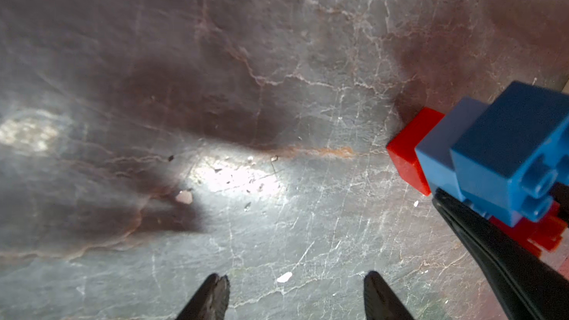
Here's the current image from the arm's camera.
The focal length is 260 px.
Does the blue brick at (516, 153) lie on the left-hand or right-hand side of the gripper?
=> right
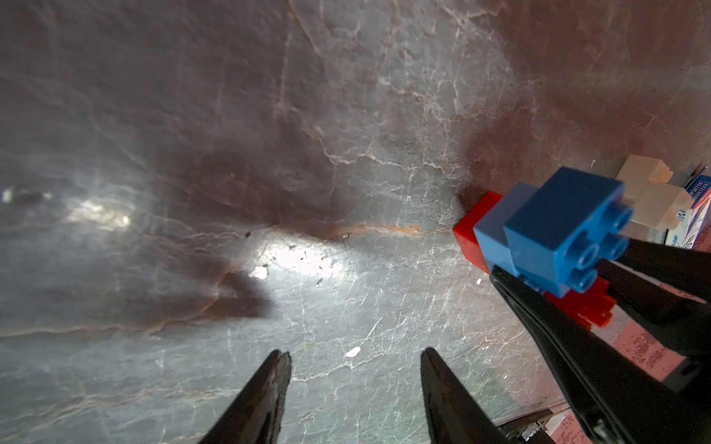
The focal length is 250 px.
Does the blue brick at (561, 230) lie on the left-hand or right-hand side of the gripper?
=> right
